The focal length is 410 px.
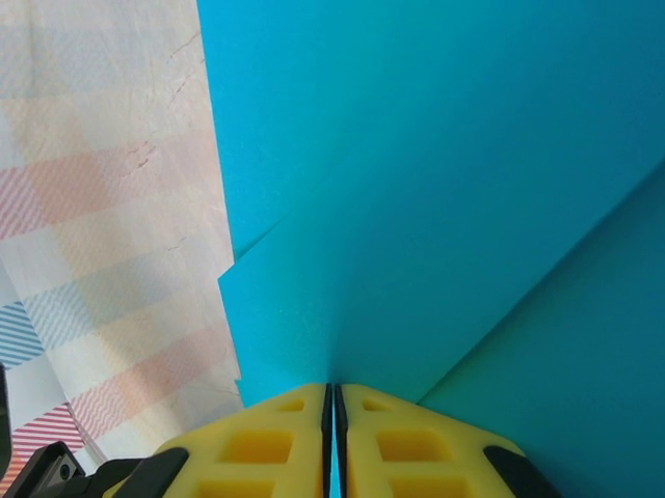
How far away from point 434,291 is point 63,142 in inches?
6.77

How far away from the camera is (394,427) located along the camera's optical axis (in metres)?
0.069

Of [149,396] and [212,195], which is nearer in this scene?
[212,195]

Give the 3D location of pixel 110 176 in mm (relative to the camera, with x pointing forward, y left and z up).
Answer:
(144, 77, 26)

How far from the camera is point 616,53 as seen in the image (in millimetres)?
40

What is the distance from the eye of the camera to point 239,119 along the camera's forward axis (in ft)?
0.270

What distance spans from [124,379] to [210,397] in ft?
0.428

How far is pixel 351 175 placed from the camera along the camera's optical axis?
6.6 centimetres

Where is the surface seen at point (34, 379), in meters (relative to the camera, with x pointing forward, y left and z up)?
(0.577, 0.418, -0.184)

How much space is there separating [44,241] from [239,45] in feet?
0.878

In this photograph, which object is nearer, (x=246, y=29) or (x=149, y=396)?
(x=246, y=29)

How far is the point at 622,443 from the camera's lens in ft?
0.174

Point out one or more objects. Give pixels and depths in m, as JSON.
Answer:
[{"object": "paper plane", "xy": [436, 187], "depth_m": 0.057}]

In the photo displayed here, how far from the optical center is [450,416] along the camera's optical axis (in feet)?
0.235

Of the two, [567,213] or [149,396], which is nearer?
[567,213]

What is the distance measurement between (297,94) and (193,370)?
0.409 feet

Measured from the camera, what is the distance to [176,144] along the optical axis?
0.105m

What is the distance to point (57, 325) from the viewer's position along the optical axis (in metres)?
0.376
